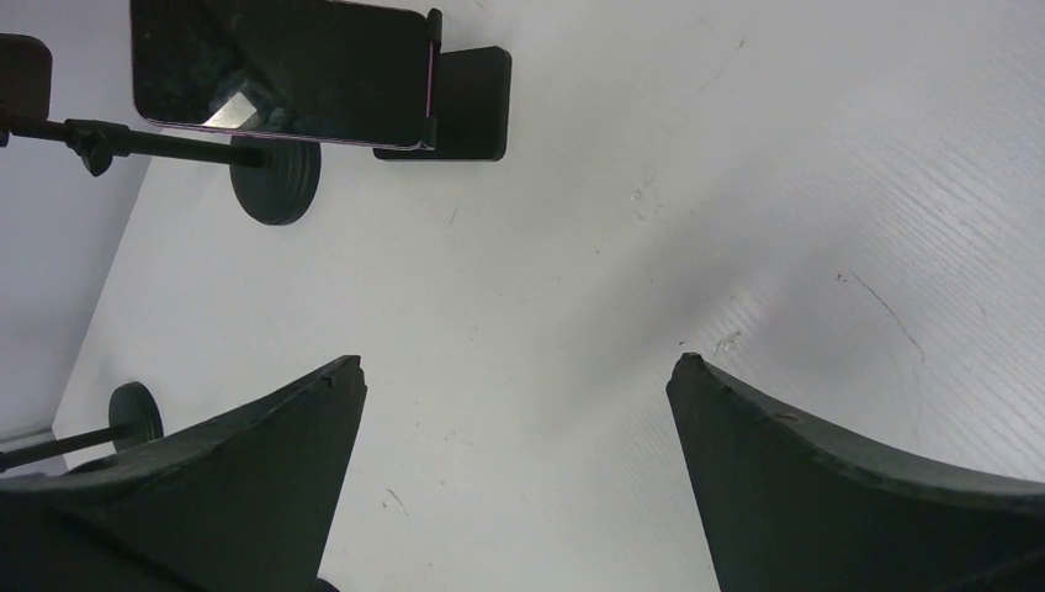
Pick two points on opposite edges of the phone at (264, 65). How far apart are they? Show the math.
Real size ≈ 14.2 cm
Edge pixels: (133, 52), (432, 82)
Apparent size = √((432 − 133)² + (82 − 52)²) = 301 px
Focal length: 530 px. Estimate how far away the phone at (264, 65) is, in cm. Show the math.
Distance from the camera = focal length × real size ÷ apparent size = 530 × 14.2 ÷ 301 = 25.0 cm
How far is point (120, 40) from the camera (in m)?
0.529
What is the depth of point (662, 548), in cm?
30.7
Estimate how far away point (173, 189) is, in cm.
56.7
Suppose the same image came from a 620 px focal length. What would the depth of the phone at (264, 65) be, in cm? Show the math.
Distance from the camera = focal length × real size ÷ apparent size = 620 × 14.2 ÷ 301 = 29.2 cm
